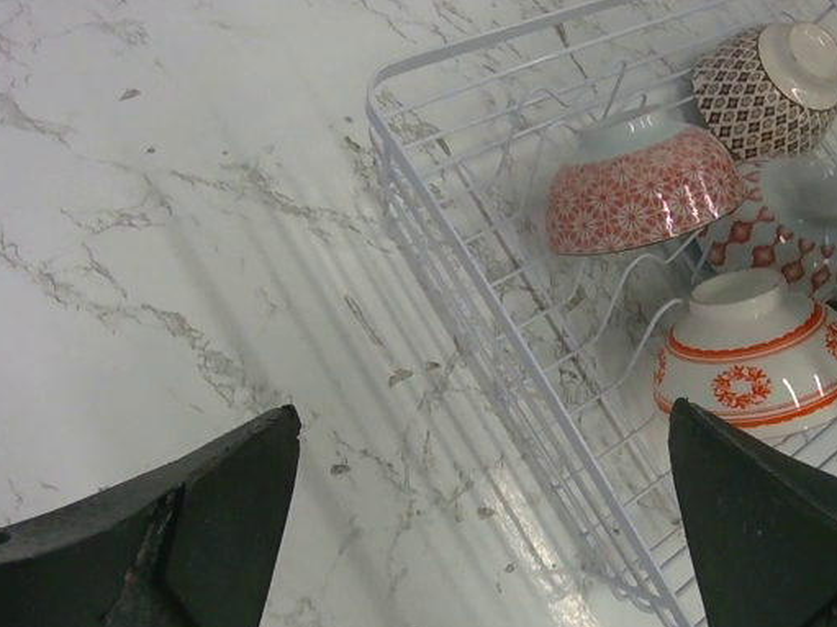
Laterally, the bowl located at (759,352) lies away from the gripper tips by 13 cm right.
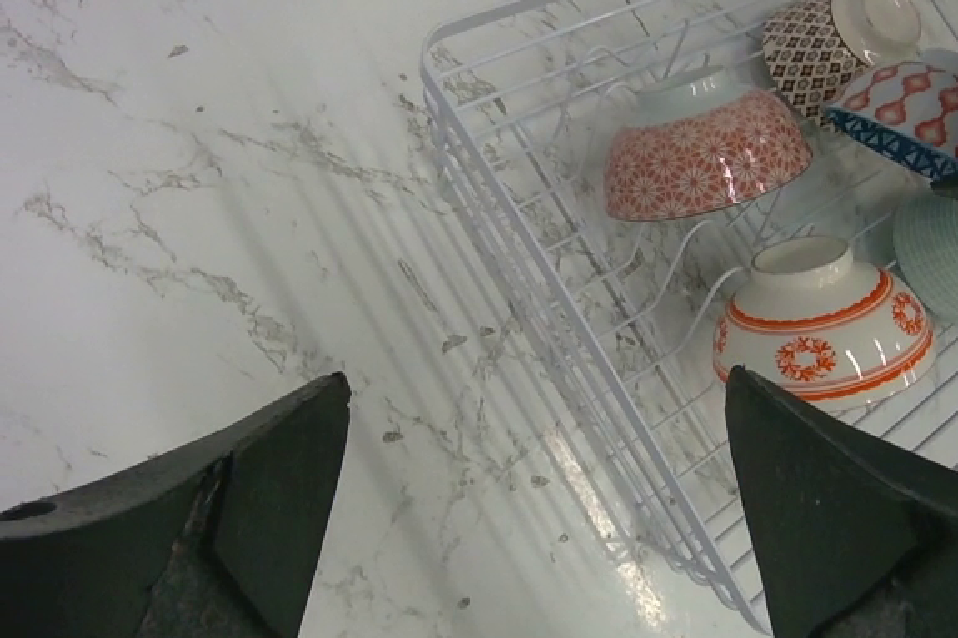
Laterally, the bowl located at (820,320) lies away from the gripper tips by 13 cm right.
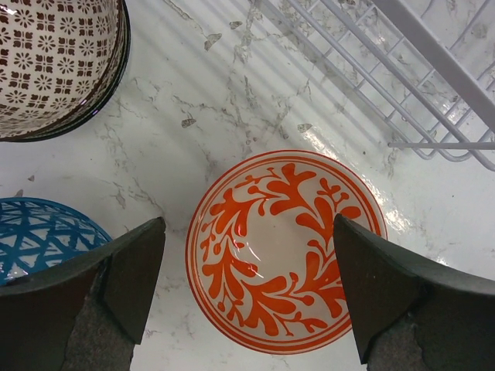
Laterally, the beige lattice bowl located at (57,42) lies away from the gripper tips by 12 cm left.
